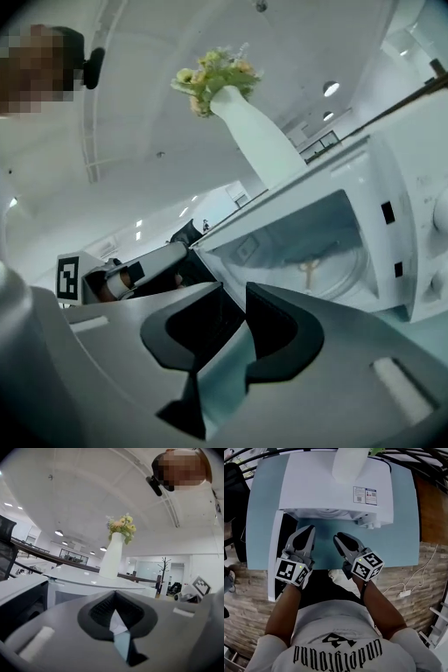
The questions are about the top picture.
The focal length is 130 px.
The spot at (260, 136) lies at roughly 8.4 in from the camera.
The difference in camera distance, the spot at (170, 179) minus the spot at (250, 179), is -94.8 in.
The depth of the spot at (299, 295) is 2.9 in.
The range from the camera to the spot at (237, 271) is 13.8 in.
